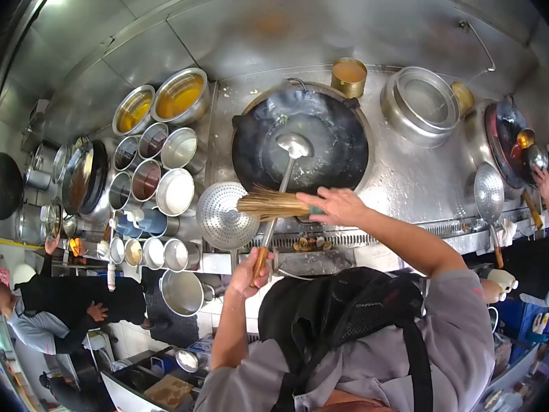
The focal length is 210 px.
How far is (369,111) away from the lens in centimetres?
78.4

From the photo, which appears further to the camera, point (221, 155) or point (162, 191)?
point (221, 155)

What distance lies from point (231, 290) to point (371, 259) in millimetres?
460

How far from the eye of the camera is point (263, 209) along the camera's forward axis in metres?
0.563

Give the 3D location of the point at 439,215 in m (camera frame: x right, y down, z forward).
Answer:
(0.671, 0.044, 0.671)

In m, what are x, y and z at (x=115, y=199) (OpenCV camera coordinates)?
(-0.769, -0.027, 0.815)

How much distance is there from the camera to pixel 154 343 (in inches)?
57.55

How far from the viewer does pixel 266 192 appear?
56.7 centimetres

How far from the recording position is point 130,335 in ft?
4.967

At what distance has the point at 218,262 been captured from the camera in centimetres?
79.6

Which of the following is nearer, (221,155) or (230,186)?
(230,186)

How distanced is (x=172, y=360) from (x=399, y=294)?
184.3 centimetres

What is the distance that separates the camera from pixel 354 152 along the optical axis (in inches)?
25.43

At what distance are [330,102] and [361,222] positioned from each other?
47.0cm

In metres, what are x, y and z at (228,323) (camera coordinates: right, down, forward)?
(-0.107, 0.276, 0.435)

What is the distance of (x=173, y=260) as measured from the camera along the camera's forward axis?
0.730 meters

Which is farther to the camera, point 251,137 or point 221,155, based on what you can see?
point 221,155

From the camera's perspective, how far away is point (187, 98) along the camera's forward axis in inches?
31.79

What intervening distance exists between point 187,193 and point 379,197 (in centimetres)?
69.6

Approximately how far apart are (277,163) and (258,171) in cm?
8.6

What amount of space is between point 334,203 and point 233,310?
1.160 feet
